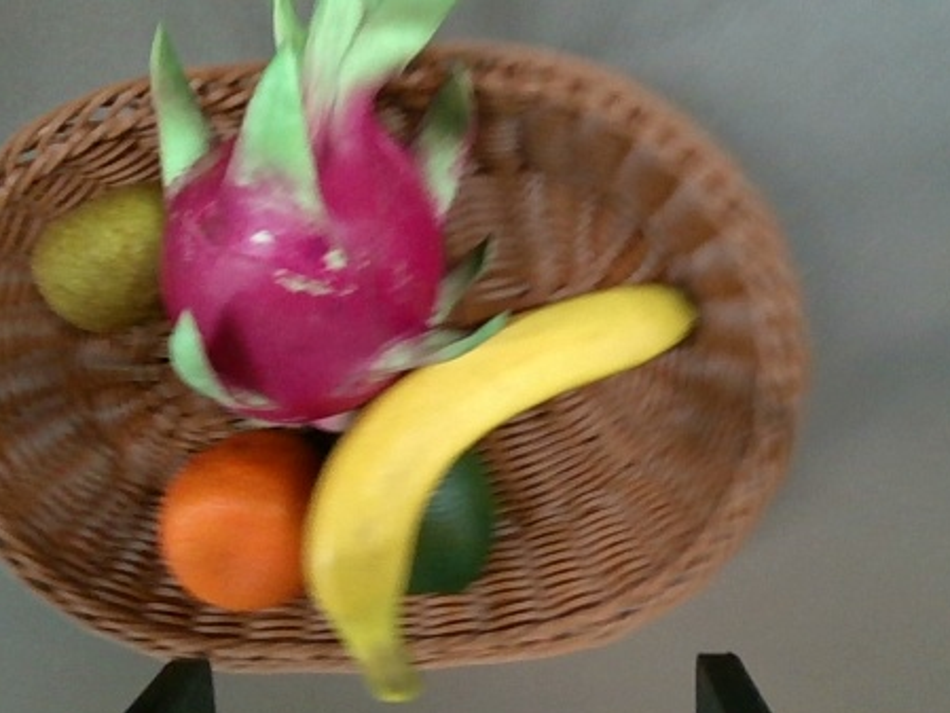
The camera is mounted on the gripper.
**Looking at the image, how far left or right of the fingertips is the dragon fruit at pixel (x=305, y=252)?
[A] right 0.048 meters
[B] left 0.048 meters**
[B]

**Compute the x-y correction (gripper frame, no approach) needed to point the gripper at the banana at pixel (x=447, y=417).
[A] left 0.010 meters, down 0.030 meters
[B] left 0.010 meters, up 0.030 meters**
[B]

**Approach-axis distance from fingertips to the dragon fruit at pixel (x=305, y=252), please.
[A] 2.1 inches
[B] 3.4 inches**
[B]

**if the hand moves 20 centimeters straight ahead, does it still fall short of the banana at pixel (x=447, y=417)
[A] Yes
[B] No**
[B]

